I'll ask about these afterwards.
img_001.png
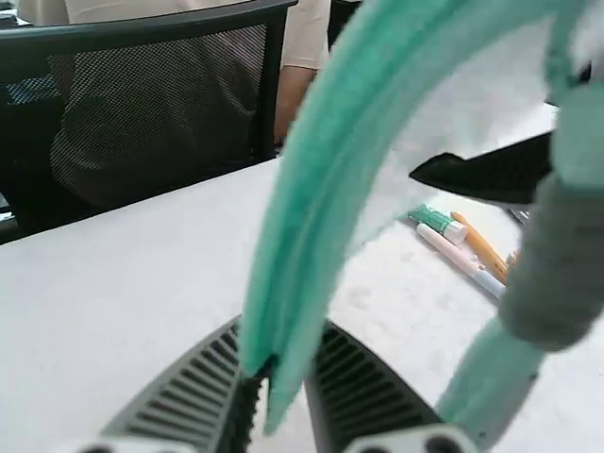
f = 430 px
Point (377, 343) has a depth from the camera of 33.8 centimeters.
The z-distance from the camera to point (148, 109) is 63.1 centimeters.
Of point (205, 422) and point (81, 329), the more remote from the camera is point (81, 329).
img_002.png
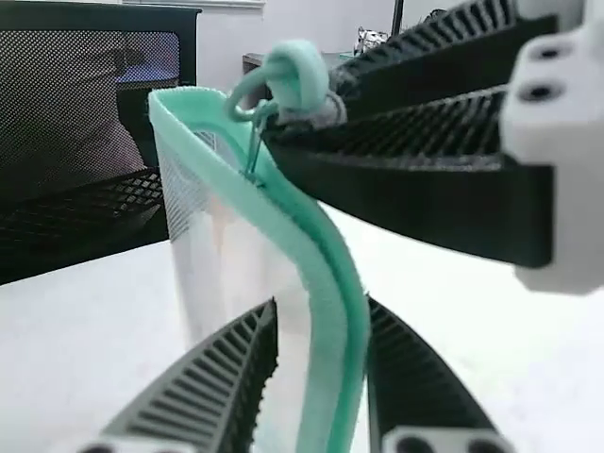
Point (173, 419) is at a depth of 8.6 centimeters.
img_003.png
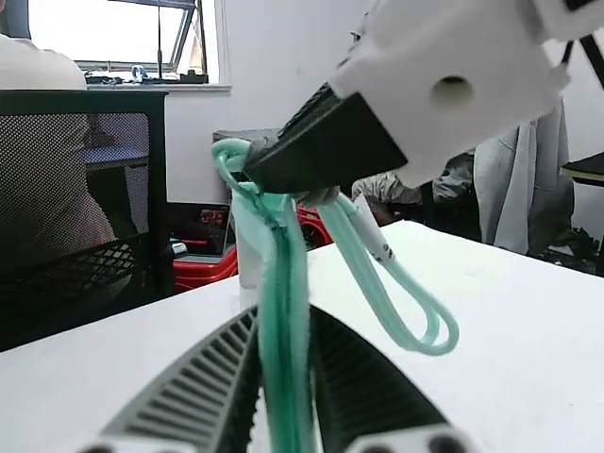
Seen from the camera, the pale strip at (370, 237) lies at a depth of 21.7 centimeters.
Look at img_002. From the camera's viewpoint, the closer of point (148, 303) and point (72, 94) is point (148, 303).
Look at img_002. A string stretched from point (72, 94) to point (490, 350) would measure 62.3 centimeters.
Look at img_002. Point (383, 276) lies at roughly 45.9 centimeters from the camera.
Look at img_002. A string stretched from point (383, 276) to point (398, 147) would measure 38.9 centimeters.
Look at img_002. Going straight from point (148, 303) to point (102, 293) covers 5.4 centimeters.
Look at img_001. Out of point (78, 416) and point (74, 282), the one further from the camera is point (74, 282).
